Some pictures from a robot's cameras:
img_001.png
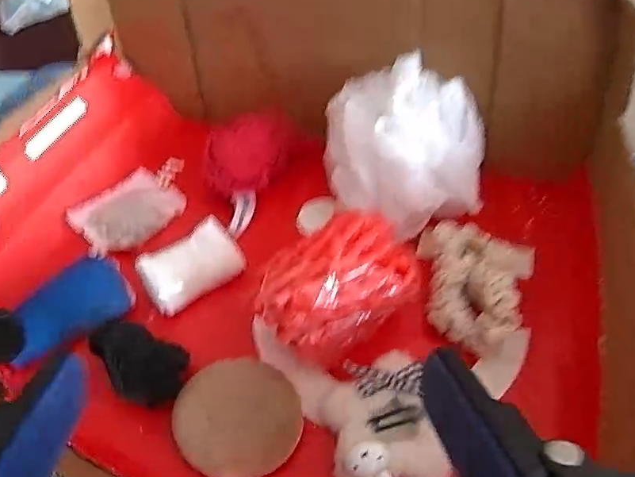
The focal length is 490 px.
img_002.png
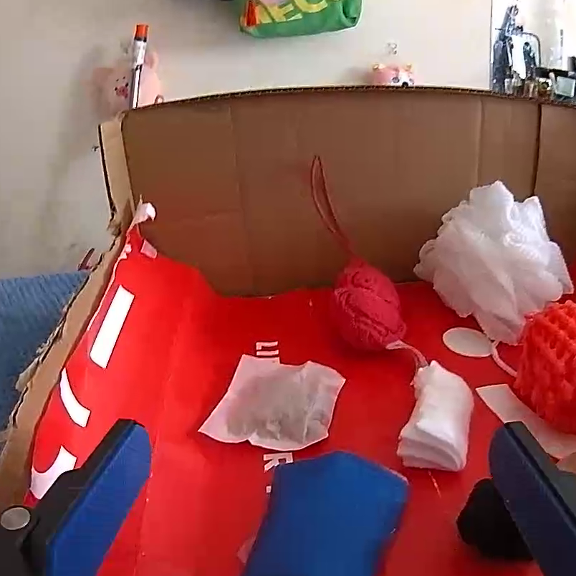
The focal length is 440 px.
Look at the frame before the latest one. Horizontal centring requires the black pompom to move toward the right.
